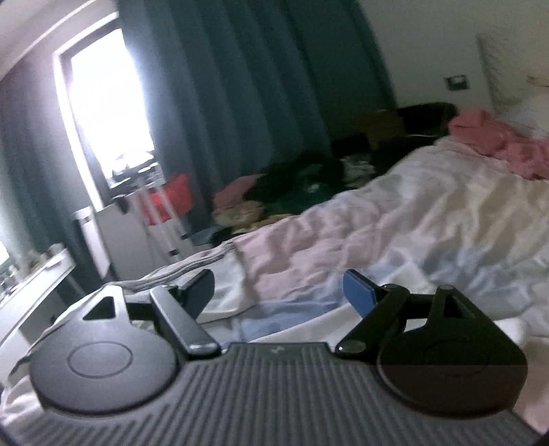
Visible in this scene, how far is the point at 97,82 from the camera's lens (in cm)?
127.2

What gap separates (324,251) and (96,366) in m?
0.472

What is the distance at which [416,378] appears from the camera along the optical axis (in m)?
0.044

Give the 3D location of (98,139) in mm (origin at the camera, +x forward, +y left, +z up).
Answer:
(1392, 1261, 547)

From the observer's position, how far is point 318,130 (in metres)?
1.445

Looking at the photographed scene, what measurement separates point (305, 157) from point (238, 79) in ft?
1.991

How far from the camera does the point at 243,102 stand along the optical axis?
4.409 ft

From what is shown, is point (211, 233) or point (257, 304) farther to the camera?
point (211, 233)

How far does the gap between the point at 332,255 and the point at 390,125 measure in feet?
4.298

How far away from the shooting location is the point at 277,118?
1.400 meters

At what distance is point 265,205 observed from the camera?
1.312m

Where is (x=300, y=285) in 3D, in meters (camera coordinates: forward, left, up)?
(0.431, -0.035, -0.116)

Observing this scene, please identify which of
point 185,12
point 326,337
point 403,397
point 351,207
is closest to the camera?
point 403,397

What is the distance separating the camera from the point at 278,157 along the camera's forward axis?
145.9cm

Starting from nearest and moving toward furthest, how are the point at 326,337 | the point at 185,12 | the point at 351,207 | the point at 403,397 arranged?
the point at 403,397, the point at 326,337, the point at 351,207, the point at 185,12

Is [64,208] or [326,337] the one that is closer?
[326,337]

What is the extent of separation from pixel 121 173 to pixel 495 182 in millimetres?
1231

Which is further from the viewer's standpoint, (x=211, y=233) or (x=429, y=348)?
(x=211, y=233)

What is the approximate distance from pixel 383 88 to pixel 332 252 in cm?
149.4

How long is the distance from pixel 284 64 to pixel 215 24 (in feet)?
1.713

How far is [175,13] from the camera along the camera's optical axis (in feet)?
3.740

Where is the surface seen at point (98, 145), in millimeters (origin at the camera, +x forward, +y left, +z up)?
(1404, 1259, 504)

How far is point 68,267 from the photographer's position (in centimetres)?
130.4
